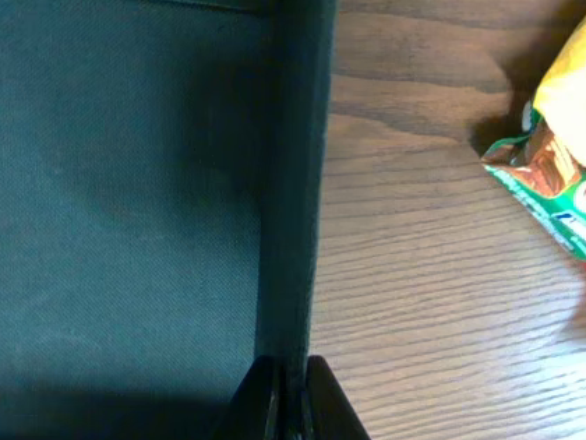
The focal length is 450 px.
The image puts the point at (69,145) at a depth of 14.2 centimetres.
The image puts the point at (265,228) at a depth of 15.1 centimetres.
The image puts the point at (38,409) at a depth of 14.9 centimetres.
The image puts the point at (363,25) at a depth of 17.1 centimetres.
The image puts the point at (256,63) at a depth of 15.0 centimetres.
The image puts the point at (39,165) at a depth of 14.0 centimetres.
From where the picture was taken, the point at (99,400) is about 15.3 centimetres away.
